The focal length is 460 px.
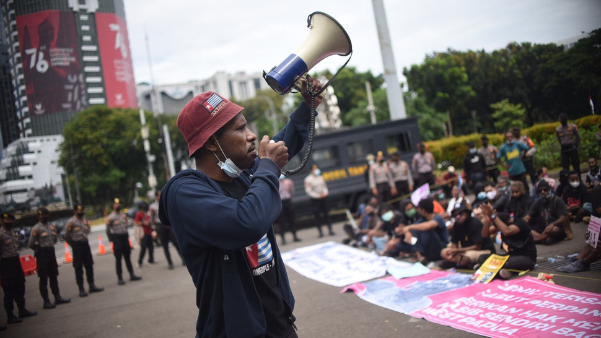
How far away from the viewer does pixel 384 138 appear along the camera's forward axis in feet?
50.0

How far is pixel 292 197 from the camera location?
49.4 ft

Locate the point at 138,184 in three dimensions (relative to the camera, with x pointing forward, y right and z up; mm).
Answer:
(42906, -15125, -1475)

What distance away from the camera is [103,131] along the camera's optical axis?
22484 mm

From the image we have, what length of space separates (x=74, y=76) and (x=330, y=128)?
424 inches

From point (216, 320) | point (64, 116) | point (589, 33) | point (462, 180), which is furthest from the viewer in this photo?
point (462, 180)

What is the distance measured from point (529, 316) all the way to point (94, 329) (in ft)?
18.9

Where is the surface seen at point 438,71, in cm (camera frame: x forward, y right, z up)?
(980, 294, 208)

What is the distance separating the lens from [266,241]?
84.7 inches

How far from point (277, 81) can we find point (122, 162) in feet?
101

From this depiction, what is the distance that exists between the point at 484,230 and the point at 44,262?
734 cm

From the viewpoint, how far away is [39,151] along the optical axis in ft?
24.0

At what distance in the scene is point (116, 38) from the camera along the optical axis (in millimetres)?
10328

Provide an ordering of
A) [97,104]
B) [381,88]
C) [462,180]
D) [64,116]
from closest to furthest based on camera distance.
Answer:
[64,116] < [462,180] < [97,104] < [381,88]

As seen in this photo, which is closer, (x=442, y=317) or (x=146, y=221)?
(x=442, y=317)

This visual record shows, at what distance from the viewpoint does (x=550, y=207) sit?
263 inches

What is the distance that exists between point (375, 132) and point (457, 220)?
27.8 ft

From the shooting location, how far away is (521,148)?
26.3ft

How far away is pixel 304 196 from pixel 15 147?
9459 mm

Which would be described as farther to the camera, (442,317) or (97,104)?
(97,104)

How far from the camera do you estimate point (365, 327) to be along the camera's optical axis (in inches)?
199

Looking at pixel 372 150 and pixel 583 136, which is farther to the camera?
pixel 372 150

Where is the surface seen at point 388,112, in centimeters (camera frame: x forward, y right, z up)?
(4069, 776, 502)
